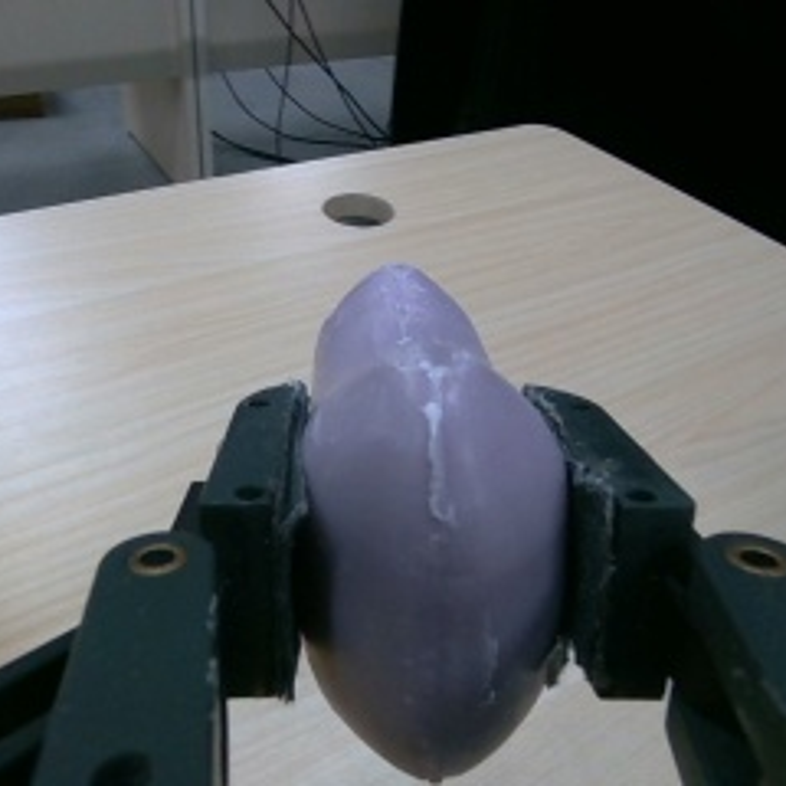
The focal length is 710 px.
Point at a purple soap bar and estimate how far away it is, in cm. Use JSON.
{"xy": [430, 538], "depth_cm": 7.1}
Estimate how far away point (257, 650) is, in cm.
7.7
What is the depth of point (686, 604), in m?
0.071
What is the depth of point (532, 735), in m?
0.228
